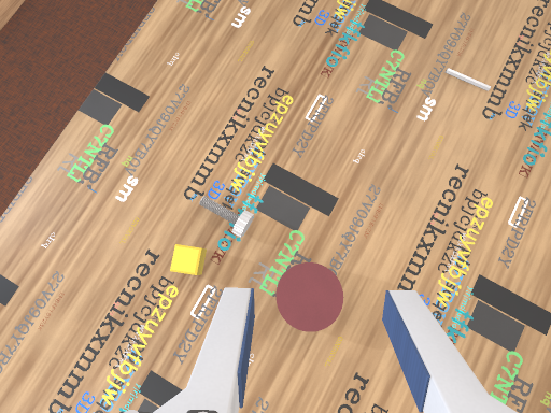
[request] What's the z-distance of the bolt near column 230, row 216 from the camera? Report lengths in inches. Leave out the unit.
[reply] 9.3
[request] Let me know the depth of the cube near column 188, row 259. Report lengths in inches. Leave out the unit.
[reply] 8.8
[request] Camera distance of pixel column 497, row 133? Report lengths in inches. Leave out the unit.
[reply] 10.2
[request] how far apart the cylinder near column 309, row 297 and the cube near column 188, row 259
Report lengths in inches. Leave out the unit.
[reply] 3.4
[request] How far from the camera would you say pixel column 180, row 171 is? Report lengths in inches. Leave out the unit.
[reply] 10.1
